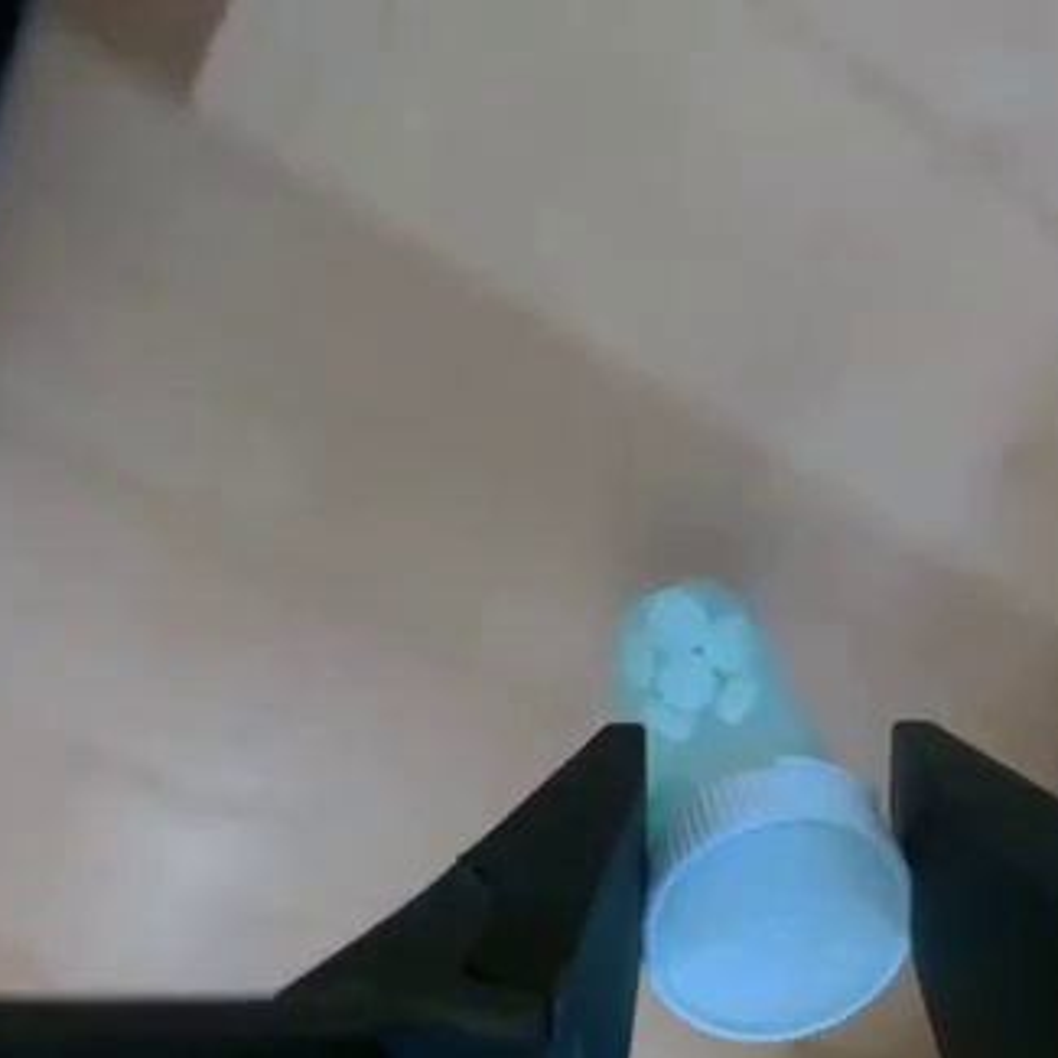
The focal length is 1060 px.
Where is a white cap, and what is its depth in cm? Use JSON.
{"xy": [779, 867], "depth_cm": 9.3}
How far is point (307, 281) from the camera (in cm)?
13.3
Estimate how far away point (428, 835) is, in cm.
17.4
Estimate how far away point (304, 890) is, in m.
0.178
